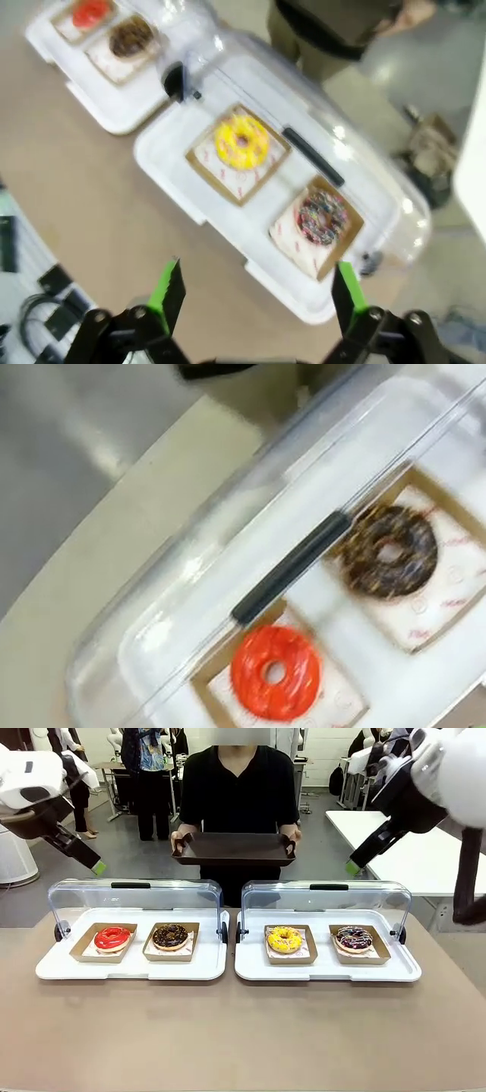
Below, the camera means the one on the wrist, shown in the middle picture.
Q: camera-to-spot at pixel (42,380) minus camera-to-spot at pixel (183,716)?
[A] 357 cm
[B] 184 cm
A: B
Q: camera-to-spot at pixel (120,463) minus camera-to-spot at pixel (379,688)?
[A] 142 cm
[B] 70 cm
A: A
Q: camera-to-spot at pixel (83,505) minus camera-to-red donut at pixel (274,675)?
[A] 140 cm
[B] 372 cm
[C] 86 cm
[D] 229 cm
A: A
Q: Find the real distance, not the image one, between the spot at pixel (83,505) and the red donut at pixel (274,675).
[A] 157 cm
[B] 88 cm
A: A
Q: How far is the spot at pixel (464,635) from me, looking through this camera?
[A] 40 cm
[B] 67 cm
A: A
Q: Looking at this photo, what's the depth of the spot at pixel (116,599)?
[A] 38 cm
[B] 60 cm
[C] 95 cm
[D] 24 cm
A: A
